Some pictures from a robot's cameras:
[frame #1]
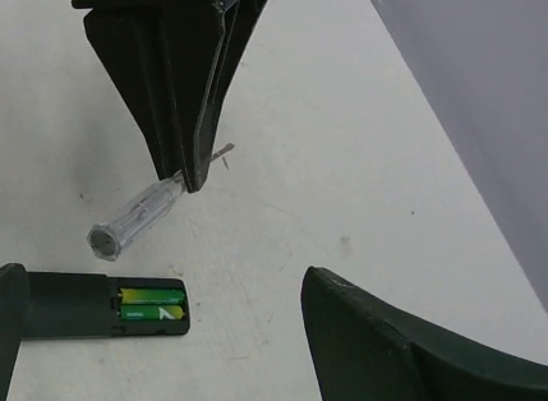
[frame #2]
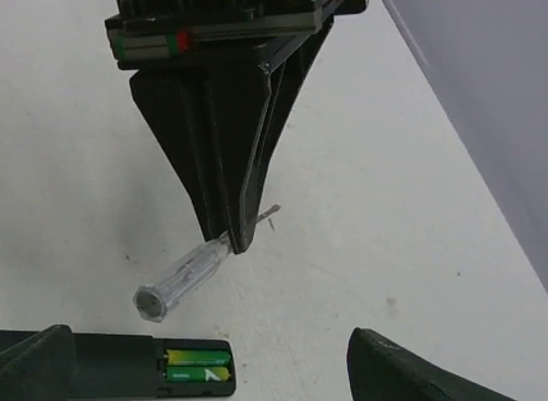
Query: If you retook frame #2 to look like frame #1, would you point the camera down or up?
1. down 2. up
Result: 1
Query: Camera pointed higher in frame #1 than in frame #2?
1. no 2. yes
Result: 1
